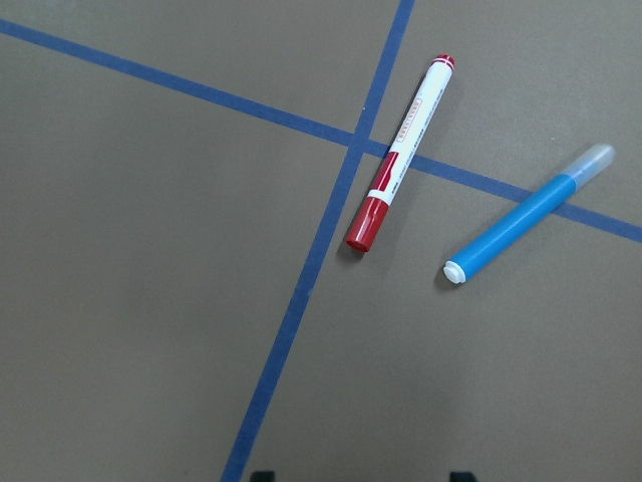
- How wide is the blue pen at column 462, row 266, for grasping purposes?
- 1.5 centimetres
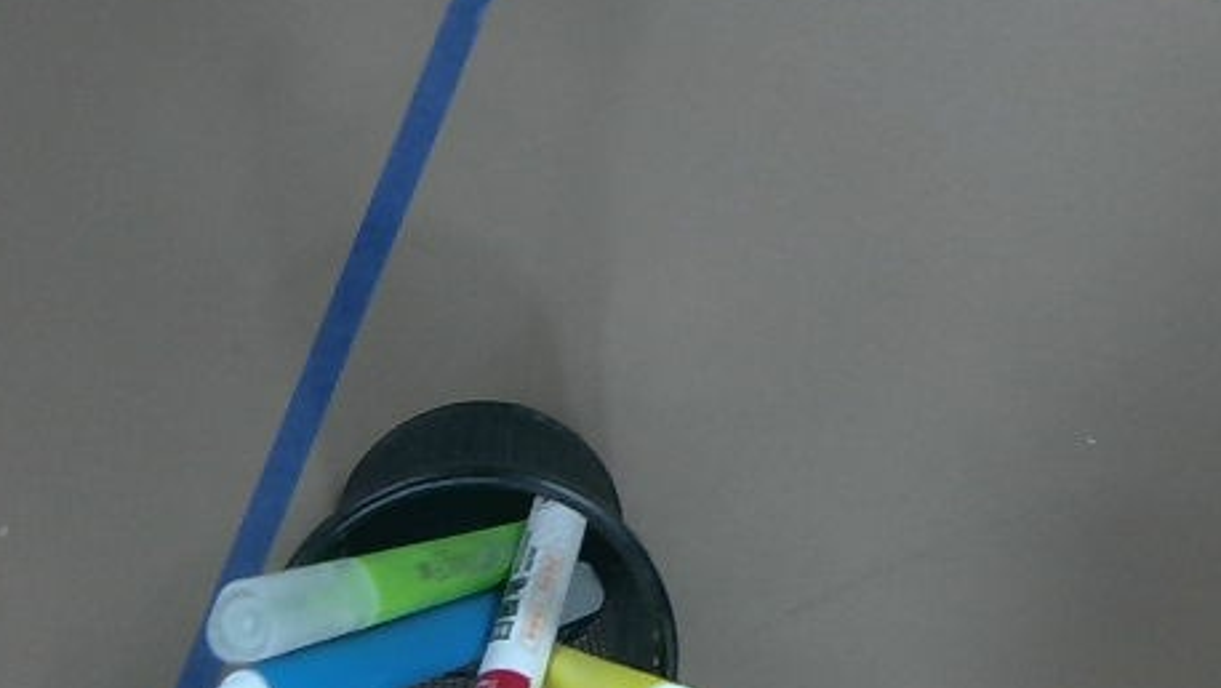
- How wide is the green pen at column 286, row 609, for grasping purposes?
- 1.4 centimetres
